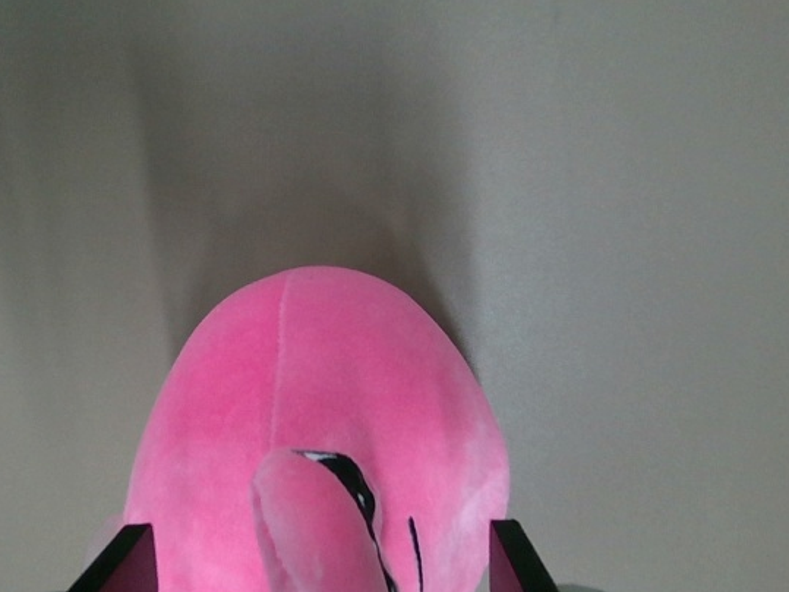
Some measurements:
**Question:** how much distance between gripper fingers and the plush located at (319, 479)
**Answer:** Right now, the plush located at (319, 479) is 26 mm from the gripper tips.

